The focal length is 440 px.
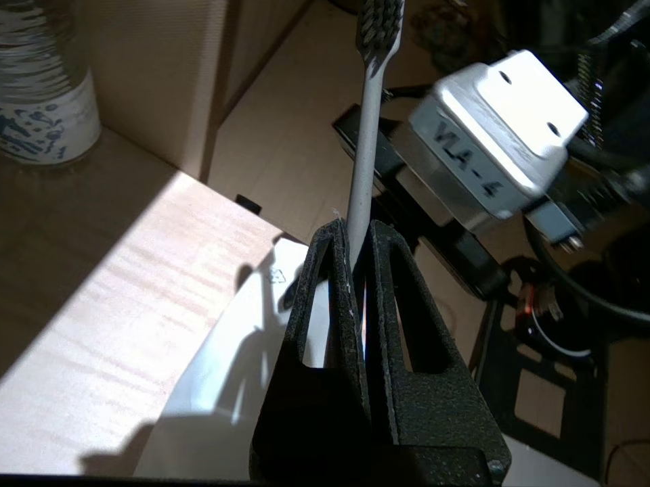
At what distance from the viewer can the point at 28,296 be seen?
26.2 cm

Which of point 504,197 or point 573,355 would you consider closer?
point 504,197

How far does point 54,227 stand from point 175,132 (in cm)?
10.2

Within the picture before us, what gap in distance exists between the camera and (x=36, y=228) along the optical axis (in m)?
0.281

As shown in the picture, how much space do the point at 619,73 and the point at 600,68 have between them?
0.019 metres

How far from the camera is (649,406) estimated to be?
4.500 feet

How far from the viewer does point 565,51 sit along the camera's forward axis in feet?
0.540

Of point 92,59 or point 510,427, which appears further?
point 510,427

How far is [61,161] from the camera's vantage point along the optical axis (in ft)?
0.928

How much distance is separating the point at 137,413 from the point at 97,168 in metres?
0.174

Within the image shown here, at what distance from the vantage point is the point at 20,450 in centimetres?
22.6

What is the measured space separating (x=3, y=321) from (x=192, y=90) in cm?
17.6

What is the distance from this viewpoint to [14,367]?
0.795ft

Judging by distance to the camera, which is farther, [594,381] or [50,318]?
[594,381]

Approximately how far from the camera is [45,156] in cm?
27.4

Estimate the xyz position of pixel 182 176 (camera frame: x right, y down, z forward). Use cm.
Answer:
(-10.9, -5.2, 33.6)

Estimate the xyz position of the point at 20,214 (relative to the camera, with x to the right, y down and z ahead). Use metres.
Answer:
(-0.199, -0.019, 0.282)

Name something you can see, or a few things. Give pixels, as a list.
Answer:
- toothbrush [365, 136]
